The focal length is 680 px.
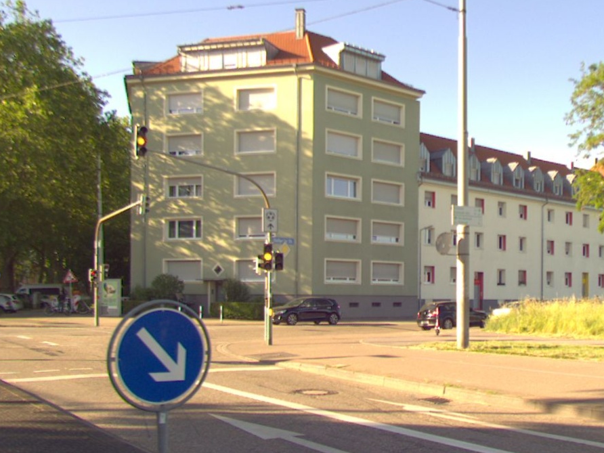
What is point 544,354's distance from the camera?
12.8 metres

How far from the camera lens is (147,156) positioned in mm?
51395

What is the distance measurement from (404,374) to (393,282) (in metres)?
38.0

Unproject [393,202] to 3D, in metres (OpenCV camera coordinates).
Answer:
(6.79, -1.74, 50.10)

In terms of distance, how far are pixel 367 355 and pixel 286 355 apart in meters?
2.20

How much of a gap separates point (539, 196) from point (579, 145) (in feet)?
81.7

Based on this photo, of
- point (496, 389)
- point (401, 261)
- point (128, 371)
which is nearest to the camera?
point (496, 389)

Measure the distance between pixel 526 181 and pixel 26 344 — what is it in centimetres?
5245

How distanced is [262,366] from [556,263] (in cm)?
5442

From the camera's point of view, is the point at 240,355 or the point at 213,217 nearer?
the point at 240,355

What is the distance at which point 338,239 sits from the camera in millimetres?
47246

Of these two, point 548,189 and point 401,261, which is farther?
point 548,189

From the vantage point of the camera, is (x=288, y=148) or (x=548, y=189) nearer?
(x=288, y=148)

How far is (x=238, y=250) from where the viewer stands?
48395 millimetres

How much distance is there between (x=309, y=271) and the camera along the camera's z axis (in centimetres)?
4598

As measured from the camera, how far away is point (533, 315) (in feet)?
87.3

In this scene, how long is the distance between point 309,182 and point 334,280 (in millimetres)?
6736

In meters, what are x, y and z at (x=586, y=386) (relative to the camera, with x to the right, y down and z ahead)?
(4.09, 2.23, 9.14)

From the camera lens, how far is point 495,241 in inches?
2223

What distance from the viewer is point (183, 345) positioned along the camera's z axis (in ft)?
53.8

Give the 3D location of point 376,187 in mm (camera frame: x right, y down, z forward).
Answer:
(5545, -2743, 49771)

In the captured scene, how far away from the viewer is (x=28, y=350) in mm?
14118

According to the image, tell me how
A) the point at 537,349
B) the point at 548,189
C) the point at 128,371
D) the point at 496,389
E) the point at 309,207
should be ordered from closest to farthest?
the point at 496,389, the point at 128,371, the point at 537,349, the point at 309,207, the point at 548,189
